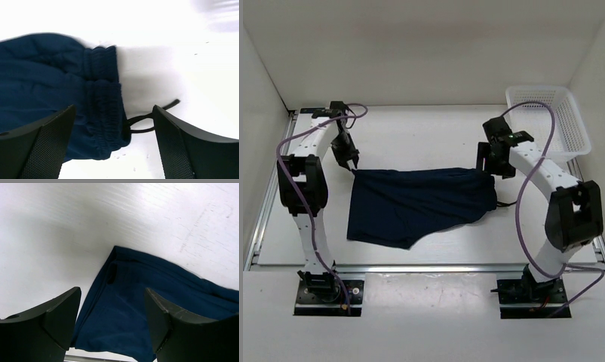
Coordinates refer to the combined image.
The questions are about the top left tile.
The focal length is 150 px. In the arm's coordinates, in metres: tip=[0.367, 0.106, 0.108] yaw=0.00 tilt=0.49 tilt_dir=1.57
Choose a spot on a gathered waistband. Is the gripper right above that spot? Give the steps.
Gathered waistband: pixel (102, 112)
Going straight down, the gripper lands at: (115, 88)
Gap right in the image ≈ -0.016 m
Gap up in the image ≈ -0.031 m
Image right, in the arm's axes = (cos(yaw), sin(yaw)) = (cos(0.00), sin(0.00)) = (1.000, 0.000)
Image up, in the arm's axes = (-sin(yaw), cos(yaw)) = (0.000, 1.000)
Move = gap right × image right + gap up × image up = -0.016 × (1.000, 0.000) + (-0.031) × (0.000, 1.000) = (-0.016, -0.031) m
Target = tip + move = (0.367, 0.106) + (-0.016, -0.031) = (0.351, 0.075) m
Length of the move = √((-0.016)² + (-0.031)²) = 0.035 m
Lined up (within 0.02 m)? 0.035 ≥ 0.02, so no
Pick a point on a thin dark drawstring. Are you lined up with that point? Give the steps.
Thin dark drawstring: pixel (143, 117)
Going straight down, the gripper lands at: (115, 88)
Gap right in the image ≈ 0.050 m
Gap up in the image ≈ -0.073 m
Image right, in the arm's axes = (cos(yaw), sin(yaw)) = (cos(0.00), sin(0.00)) = (1.000, 0.000)
Image up, in the arm's axes = (-sin(yaw), cos(yaw)) = (0.000, 1.000)
Move = gap right × image right + gap up × image up = 0.050 × (1.000, 0.000) + (-0.073) × (0.000, 1.000) = (0.050, -0.073) m
Target = tip + move = (0.367, 0.106) + (0.050, -0.073) = (0.417, 0.033) m
Length of the move = √(0.050² + (-0.073)²) = 0.088 m
Lined up (within 0.02 m)? 0.088 ≥ 0.02, so no
